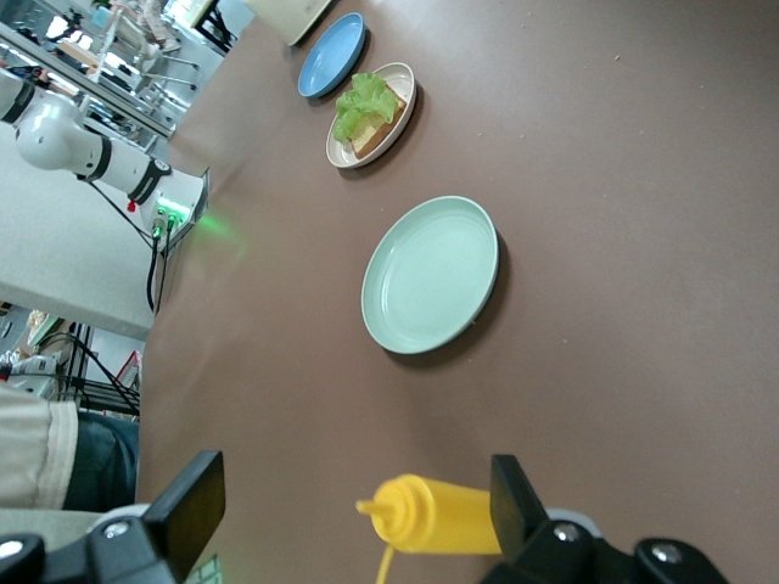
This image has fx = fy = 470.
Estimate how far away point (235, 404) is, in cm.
76.6
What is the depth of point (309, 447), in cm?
60.9
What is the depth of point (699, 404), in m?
0.342
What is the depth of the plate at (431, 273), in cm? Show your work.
Actual span ≈ 19.6 cm
Opposite edges: (379, 344), (481, 207)
Apparent span = sqrt((481 - 379)^2 + (344 - 207)^2) = 171 px
Distance = focal length * actual span / apparent span = 470 * 19.6 / 171 = 53.9 cm
